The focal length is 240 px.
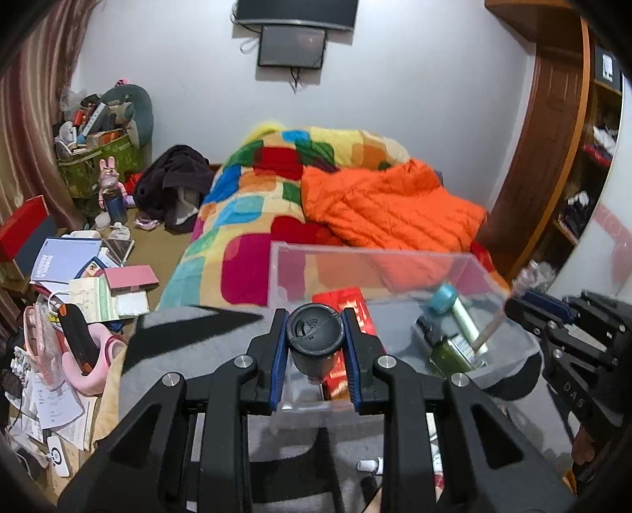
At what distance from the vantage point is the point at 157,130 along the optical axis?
1268 mm

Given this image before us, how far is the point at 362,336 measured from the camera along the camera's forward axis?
0.093 m

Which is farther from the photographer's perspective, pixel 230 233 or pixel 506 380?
pixel 230 233

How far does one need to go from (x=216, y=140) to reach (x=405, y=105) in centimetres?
134.6

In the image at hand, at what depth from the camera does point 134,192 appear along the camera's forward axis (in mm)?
690

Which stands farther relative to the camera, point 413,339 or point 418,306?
point 418,306

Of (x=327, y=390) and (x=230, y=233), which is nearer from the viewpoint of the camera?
(x=327, y=390)

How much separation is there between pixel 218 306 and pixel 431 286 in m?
0.311

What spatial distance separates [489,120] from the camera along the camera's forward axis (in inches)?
56.93

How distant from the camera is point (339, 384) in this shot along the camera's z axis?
0.165 m

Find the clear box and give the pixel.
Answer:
(356, 253)

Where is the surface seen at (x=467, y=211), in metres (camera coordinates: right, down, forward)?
(0.386, -0.110, 0.528)

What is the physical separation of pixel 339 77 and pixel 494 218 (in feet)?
6.394

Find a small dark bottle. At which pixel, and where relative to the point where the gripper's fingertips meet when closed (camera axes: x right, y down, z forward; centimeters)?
[314,337], offset (-0.1, 0.0, -3.4)

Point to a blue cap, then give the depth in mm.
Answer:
(442, 299), 272 mm

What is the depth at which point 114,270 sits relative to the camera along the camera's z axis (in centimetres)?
48.0

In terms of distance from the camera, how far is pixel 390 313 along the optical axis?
0.280m

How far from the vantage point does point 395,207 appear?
1.775 feet

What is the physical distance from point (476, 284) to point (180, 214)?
87.8 centimetres

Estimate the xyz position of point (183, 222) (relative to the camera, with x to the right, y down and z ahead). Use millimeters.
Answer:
(-477, -115, 771)
